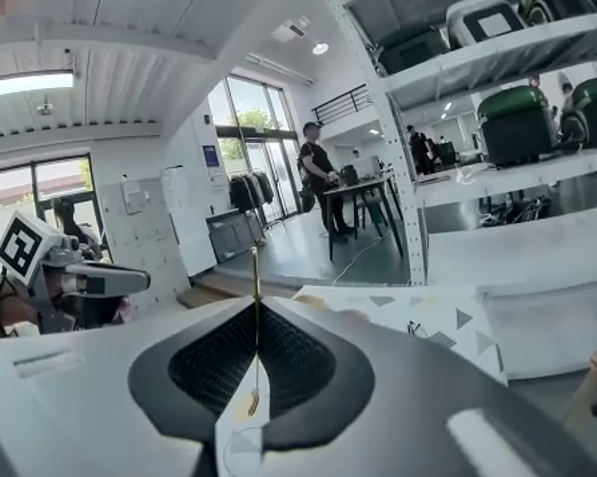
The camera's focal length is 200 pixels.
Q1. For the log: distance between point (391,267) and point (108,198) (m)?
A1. 3.26

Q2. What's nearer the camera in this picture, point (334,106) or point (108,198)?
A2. point (108,198)

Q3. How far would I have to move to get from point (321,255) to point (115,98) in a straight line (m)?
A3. 3.28

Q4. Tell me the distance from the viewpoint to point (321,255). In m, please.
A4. 2.45

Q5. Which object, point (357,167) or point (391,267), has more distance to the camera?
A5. point (357,167)

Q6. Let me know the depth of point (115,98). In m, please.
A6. 1.48

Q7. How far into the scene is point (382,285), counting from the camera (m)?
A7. 1.54

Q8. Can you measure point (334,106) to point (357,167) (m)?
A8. 5.39

